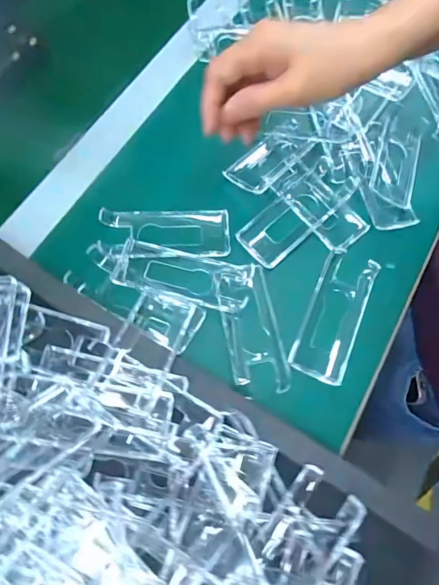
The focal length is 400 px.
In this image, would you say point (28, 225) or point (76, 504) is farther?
point (28, 225)

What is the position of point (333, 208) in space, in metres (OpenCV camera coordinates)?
(0.103, -0.076, 0.359)

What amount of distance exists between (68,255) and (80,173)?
3.45 inches

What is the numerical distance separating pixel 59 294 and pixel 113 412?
0.100 meters

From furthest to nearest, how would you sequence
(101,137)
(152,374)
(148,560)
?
(101,137)
(152,374)
(148,560)

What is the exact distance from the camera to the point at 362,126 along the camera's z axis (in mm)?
390

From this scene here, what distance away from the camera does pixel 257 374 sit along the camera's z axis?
308 millimetres

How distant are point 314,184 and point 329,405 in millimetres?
204

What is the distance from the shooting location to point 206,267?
33.5 cm

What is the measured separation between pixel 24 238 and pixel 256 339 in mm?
219

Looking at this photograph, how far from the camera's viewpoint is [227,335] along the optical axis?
31.8cm

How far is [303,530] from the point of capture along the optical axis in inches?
9.71

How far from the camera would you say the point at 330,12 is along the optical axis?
1.564ft

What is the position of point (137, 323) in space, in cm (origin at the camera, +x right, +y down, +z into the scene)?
(-6.6, 2.5, 32.0)

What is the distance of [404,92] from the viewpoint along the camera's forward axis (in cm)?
39.6

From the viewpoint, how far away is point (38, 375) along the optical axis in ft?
0.905

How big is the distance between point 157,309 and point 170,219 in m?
0.083

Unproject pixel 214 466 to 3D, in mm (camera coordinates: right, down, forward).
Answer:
(-3, 107, 244)

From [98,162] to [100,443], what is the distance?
0.869ft

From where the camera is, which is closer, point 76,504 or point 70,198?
point 76,504

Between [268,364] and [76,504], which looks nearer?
[76,504]

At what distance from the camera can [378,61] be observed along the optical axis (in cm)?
25.3

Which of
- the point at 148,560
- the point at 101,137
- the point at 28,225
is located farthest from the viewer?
the point at 101,137
